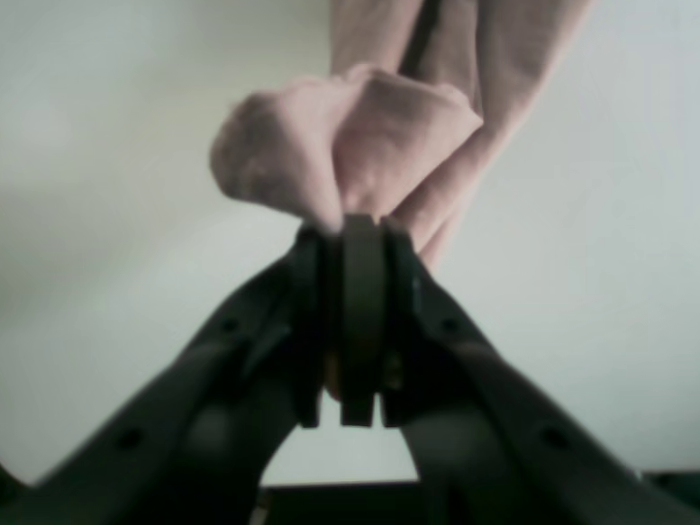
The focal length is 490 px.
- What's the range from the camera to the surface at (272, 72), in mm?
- 266 mm
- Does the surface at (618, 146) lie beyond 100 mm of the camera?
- Yes
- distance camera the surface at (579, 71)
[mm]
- 248 mm
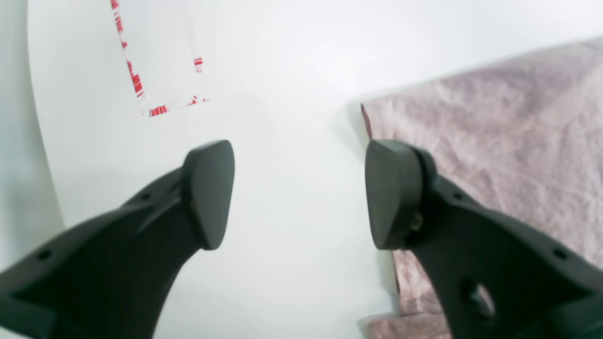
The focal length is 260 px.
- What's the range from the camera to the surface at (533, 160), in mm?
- 201 mm
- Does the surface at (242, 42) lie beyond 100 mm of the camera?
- Yes
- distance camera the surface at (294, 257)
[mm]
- 250 mm
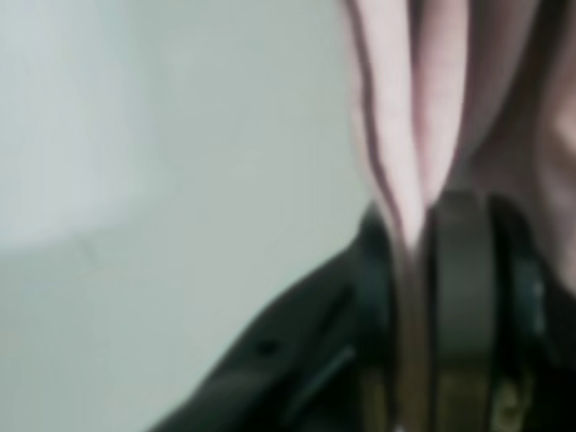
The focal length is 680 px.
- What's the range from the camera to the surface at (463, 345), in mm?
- 83 mm
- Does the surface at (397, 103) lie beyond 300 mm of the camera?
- No
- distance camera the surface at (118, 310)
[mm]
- 180 mm
